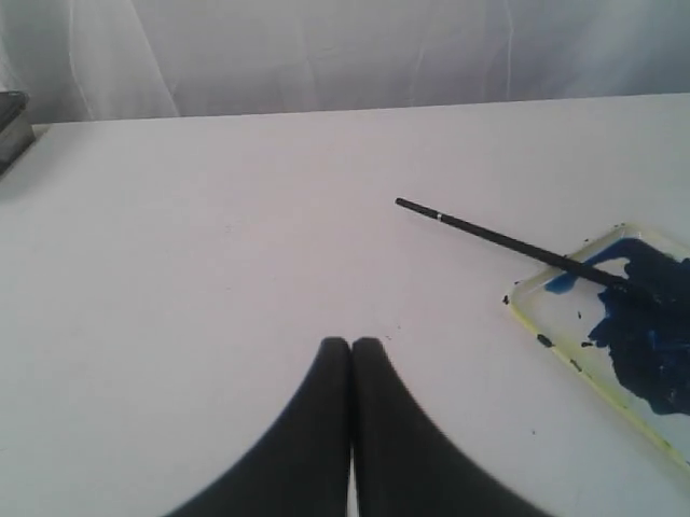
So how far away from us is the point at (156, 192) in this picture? Approximately 29.2 inches
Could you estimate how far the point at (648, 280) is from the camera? Approximately 20.2 inches
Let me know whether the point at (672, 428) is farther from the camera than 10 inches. Yes
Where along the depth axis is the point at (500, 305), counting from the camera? Approximately 20.4 inches
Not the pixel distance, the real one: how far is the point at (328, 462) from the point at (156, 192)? Approximately 28.5 inches
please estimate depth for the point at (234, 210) Approximately 27.0 inches
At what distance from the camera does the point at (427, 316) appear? Approximately 20.4 inches
